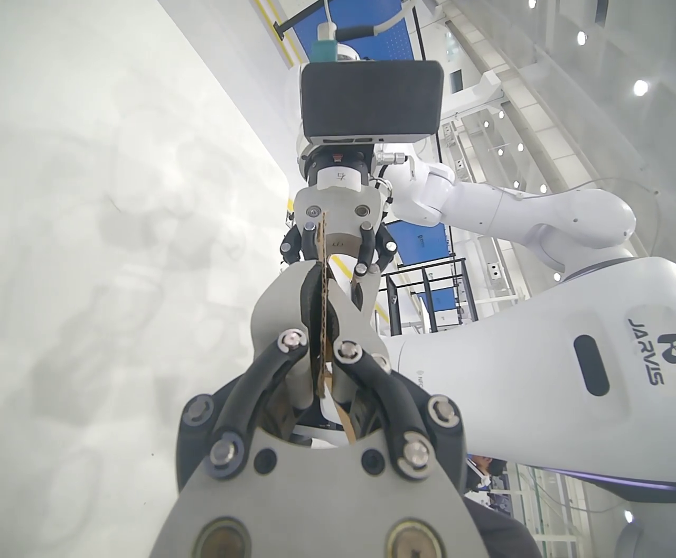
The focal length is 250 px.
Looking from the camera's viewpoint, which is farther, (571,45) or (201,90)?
(571,45)

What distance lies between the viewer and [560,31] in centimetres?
319.3

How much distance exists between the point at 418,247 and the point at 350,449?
444.1 centimetres

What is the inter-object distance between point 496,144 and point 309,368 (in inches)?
252.59

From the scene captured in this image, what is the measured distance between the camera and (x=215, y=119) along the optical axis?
1.416ft

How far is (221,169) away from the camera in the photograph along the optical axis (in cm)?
42.7

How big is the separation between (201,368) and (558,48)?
6055mm

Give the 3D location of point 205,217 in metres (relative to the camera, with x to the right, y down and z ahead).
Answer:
(-0.177, -0.099, 0.377)

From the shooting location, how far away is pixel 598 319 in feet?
0.90

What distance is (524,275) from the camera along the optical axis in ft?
14.52

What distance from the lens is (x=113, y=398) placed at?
23.1 cm

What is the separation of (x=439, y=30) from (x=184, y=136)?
6034mm

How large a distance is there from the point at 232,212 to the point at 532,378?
51.2 cm

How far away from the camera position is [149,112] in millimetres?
316

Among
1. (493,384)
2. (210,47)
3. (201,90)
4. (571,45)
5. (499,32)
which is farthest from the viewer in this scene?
(499,32)

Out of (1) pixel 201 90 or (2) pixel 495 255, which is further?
(2) pixel 495 255

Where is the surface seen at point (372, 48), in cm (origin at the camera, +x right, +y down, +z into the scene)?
(46.5, -220.8, 225.7)

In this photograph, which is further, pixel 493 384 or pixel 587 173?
pixel 587 173

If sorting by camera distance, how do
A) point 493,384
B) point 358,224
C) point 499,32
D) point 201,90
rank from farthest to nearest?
point 499,32 > point 201,90 > point 493,384 > point 358,224

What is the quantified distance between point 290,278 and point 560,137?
5737 mm

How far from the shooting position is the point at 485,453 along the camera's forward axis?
1.242 ft

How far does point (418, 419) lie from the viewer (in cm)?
6.6

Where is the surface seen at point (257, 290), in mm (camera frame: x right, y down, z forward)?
(-119, 13, 462)
